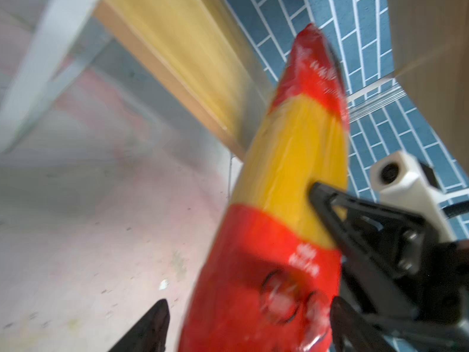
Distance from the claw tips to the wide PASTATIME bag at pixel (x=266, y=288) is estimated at 1.4 centimeters.
